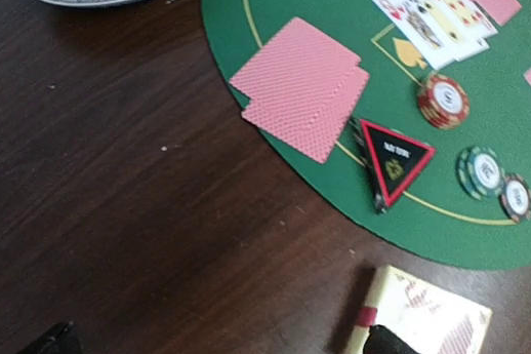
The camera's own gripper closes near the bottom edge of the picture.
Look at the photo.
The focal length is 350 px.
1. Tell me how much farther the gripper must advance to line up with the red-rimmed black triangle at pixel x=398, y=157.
Close to 131 mm.
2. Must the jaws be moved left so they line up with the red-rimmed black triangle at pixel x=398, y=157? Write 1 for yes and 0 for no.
0
